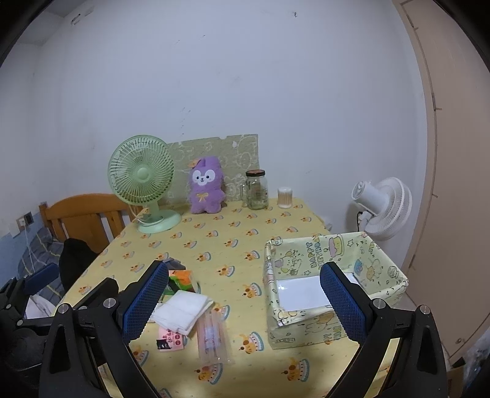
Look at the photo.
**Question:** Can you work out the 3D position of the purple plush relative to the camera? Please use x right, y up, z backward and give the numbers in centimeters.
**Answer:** (-13.5, 5.4, -68.5)

